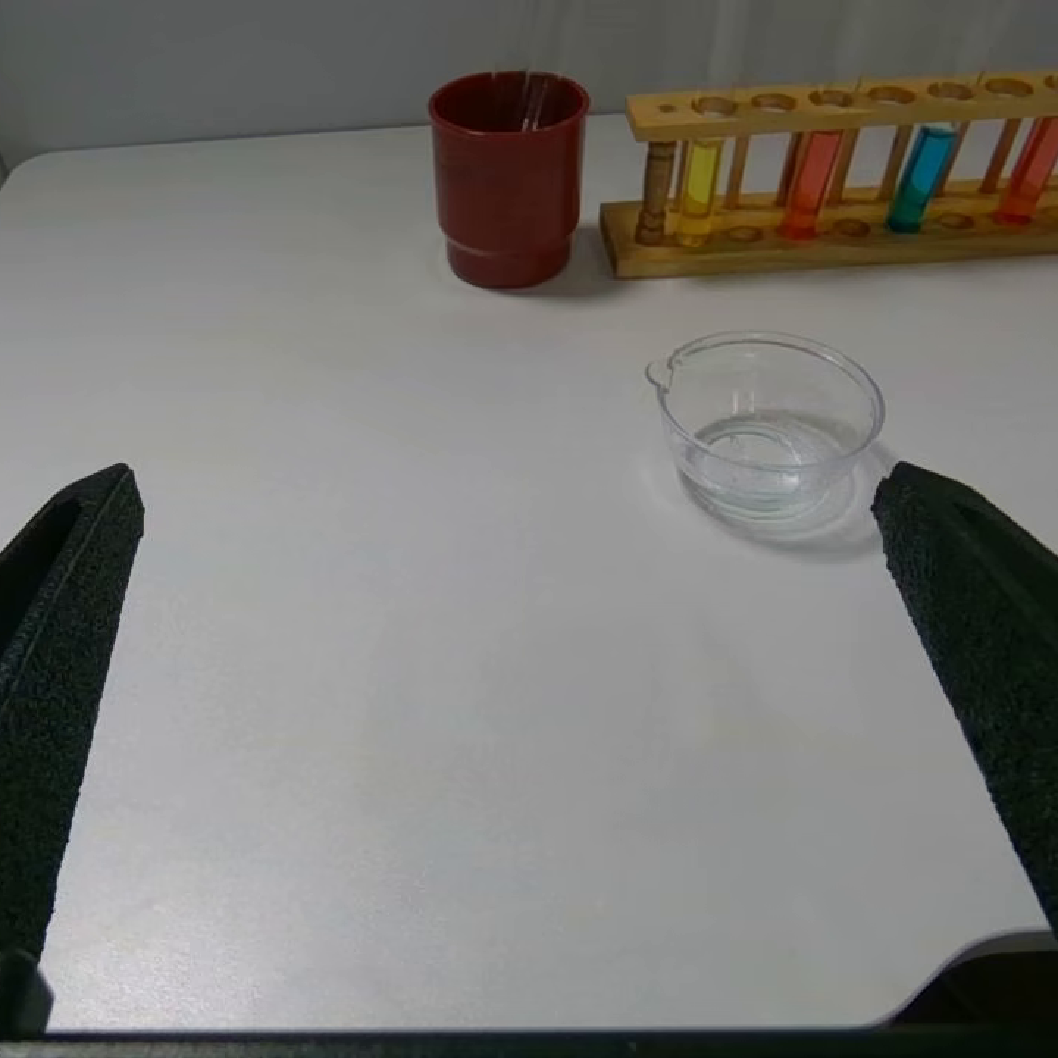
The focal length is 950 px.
Prompt: Is the breadth of the dark red cup smaller than 3 centimetres?
Response: No

Prompt: real length of the dark red cup? Roughly is fine.
Response: Looks like 12 centimetres.

Prompt: Estimate how far from the lens the teal tube is. Roughly is fine.
Response: Its depth is about 49 centimetres.

